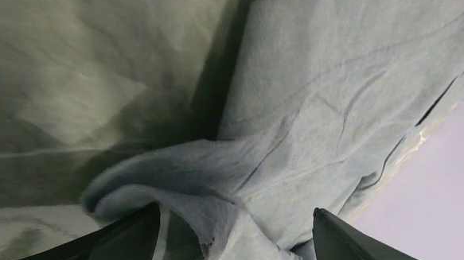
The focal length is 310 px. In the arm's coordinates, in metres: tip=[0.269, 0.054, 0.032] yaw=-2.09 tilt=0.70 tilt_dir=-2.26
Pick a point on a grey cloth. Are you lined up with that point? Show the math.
Grey cloth: at (344, 66)
Spot straight below the gripper: (219, 195)
Gap right in the image ≈ 0.066 m
Gap up in the image ≈ 0.048 m
Image right, in the arm's axes = (cos(yaw), sin(yaw)) = (cos(-2.09), sin(-2.09)) = (-0.496, -0.868)
Image up, in the arm's axes = (-sin(yaw), cos(yaw)) = (0.868, -0.496)
Move = gap right × image right + gap up × image up = 0.066 × (-0.496, -0.868) + 0.048 × (0.868, -0.496) = (0.009, -0.081) m
Target = tip + move = (0.269, 0.054) + (0.009, -0.081) = (0.278, -0.027) m
Distance to move = √(0.009² + (-0.081)²) = 0.081 m
Lined up (within 0.02 m)? 0.081 ≥ 0.02, so no
